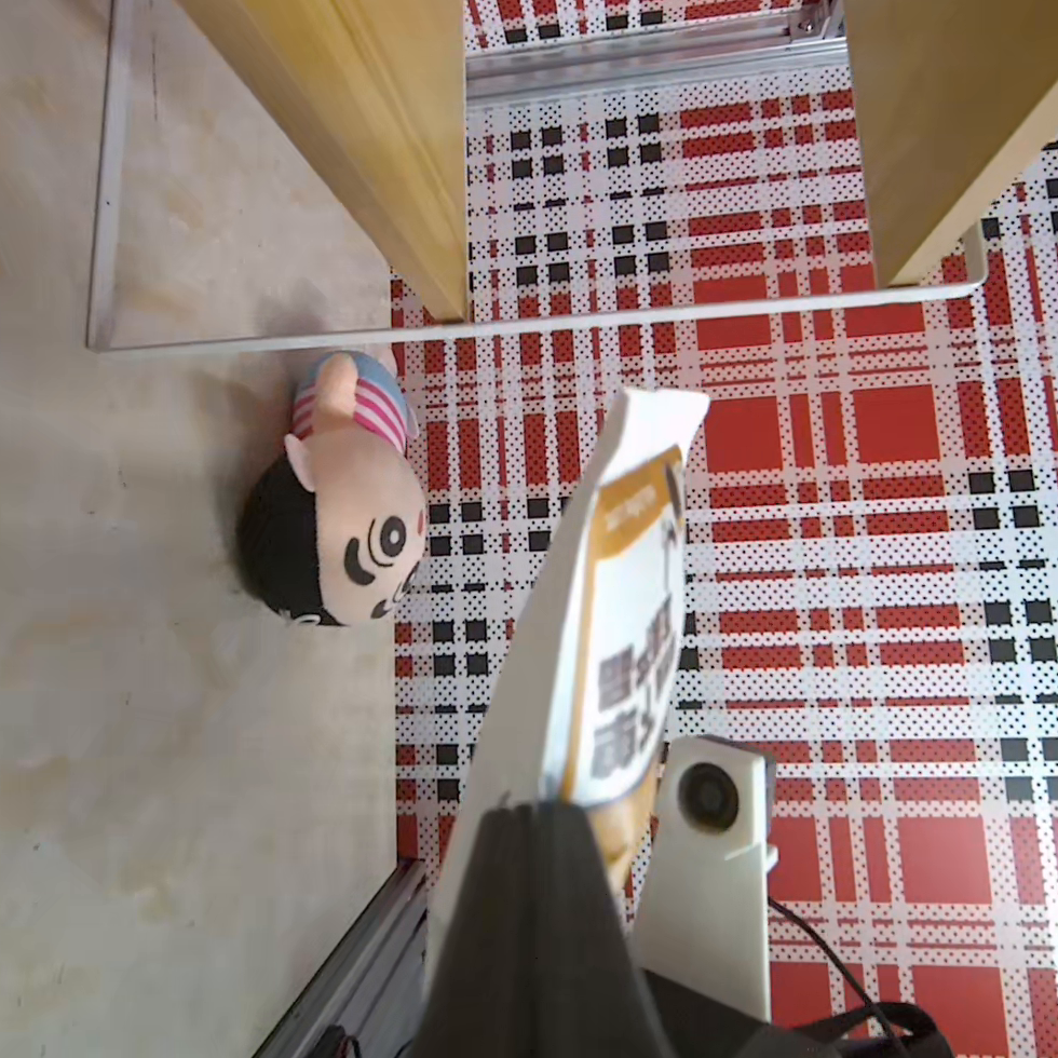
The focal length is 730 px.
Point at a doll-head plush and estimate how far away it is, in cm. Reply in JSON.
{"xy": [334, 510], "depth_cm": 38.9}
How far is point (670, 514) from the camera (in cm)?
12.3
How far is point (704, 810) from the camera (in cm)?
26.2
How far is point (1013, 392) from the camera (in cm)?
67.7
